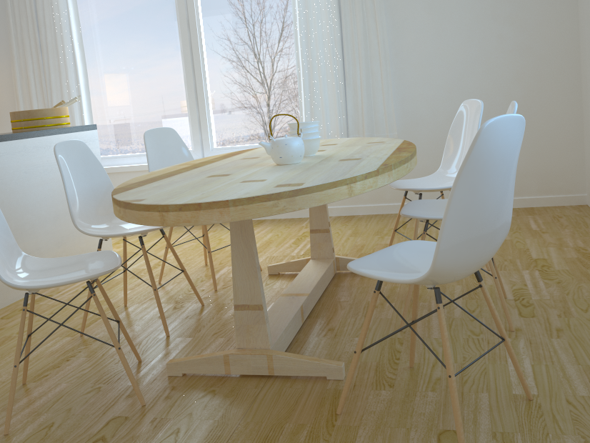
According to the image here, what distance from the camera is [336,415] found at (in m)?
2.04

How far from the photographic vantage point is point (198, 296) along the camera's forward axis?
10.6 feet

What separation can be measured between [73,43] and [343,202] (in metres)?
2.74

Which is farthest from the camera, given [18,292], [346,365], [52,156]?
[52,156]

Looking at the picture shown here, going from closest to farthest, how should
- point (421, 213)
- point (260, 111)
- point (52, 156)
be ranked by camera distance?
point (421, 213) → point (52, 156) → point (260, 111)

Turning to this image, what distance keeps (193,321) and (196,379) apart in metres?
0.66

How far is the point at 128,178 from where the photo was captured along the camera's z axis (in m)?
5.66

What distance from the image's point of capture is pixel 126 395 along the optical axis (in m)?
2.33

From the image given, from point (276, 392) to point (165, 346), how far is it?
28.0 inches

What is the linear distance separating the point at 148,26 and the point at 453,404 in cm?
459

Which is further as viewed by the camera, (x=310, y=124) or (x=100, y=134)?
(x=100, y=134)

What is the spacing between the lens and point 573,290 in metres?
2.95

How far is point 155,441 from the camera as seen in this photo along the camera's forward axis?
6.53ft

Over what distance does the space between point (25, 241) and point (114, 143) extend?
2.14m

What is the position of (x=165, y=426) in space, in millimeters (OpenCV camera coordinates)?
(-413, 651, 2074)

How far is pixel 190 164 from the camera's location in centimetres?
305

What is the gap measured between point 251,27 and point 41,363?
3397 mm

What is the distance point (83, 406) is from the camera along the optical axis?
2270mm

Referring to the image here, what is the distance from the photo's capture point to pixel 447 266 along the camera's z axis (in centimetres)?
169

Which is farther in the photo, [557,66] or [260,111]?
[260,111]

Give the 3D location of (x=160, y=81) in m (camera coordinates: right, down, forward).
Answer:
(-1.19, -1.23, 5.49)

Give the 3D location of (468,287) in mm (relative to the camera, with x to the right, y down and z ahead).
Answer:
(850, 321, 3129)

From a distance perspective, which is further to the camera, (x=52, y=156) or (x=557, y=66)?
(x=557, y=66)
